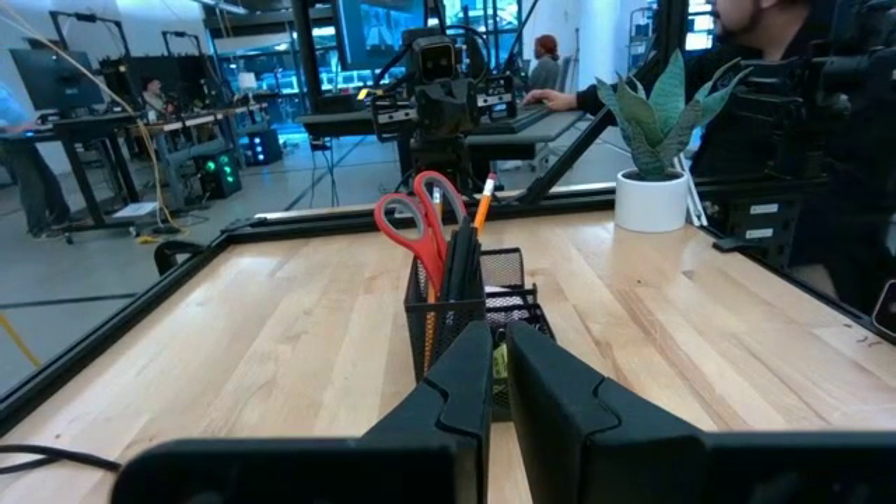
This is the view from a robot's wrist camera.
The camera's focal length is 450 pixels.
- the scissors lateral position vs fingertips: left: 29 mm
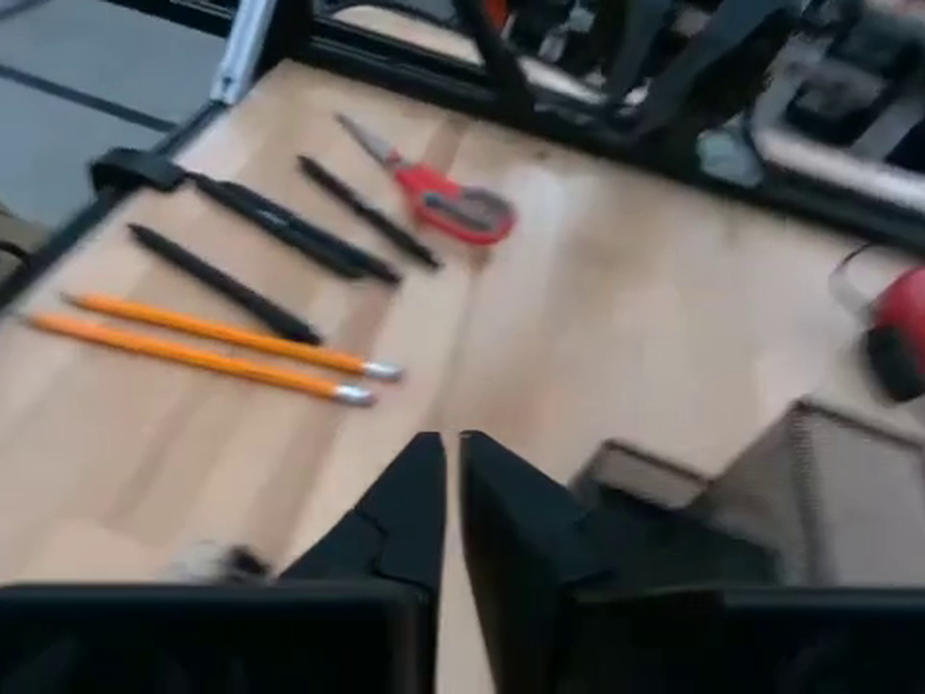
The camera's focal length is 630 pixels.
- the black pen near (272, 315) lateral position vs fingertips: left: 74 mm
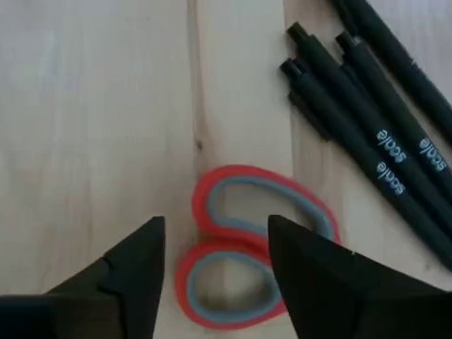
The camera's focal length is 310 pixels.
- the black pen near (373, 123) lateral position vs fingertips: right: 85 mm
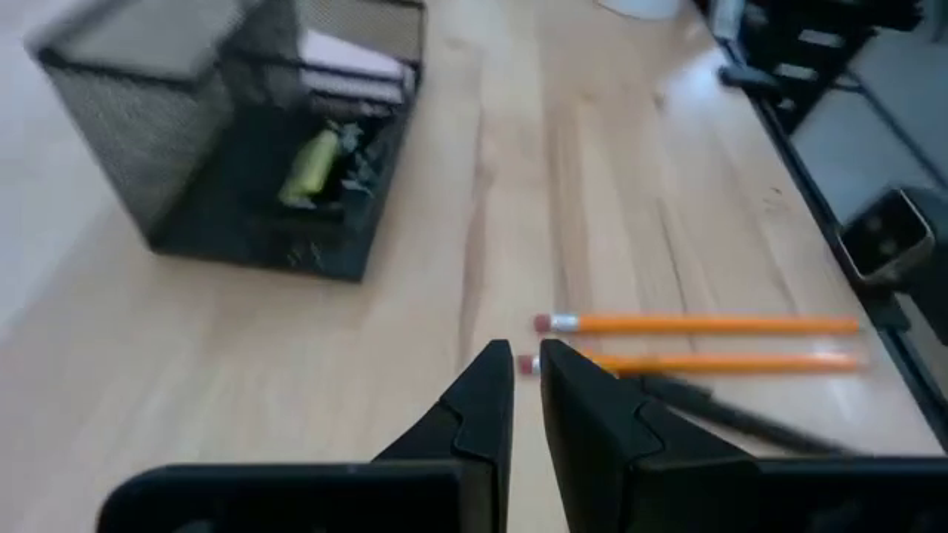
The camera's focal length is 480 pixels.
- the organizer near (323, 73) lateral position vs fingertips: left: 101 mm
